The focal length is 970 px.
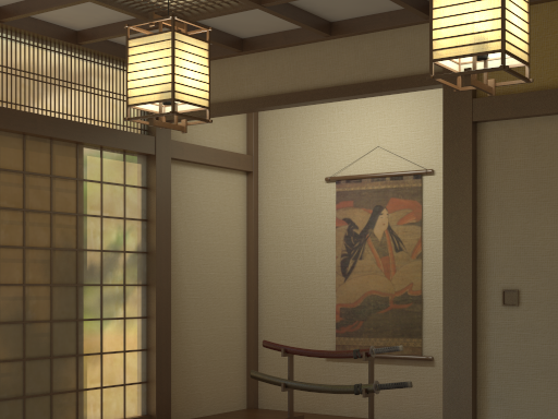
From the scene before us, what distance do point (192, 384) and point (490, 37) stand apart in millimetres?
5497

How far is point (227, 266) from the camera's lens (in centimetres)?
829

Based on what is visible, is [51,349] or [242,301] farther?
[242,301]

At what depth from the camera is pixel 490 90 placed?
2.99m

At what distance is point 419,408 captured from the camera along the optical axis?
768 cm

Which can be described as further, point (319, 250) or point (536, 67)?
point (319, 250)

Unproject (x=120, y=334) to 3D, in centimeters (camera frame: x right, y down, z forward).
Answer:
(-118, 93, 711)

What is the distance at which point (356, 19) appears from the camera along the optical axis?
21.6 feet

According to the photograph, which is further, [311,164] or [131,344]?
[311,164]

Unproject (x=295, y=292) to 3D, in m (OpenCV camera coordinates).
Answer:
(0.14, 0.72, 8.35)

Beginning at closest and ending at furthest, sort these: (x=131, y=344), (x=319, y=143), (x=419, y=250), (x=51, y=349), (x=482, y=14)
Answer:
(x=482, y=14), (x=51, y=349), (x=131, y=344), (x=419, y=250), (x=319, y=143)

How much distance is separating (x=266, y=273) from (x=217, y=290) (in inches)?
22.3

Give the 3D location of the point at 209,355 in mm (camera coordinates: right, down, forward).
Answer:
(-578, 1218, 8020)

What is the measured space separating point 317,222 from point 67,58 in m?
2.63

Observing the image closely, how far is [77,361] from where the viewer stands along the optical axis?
22.0ft

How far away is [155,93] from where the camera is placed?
136 inches

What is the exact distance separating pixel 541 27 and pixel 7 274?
3.65 meters

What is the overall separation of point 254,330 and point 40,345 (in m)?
2.50

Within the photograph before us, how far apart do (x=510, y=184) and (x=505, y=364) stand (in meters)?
1.09

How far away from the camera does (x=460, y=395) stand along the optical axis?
602 cm

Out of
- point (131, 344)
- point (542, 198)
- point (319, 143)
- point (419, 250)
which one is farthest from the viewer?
point (319, 143)

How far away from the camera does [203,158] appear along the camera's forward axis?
26.1 ft

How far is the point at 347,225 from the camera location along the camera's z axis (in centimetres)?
812
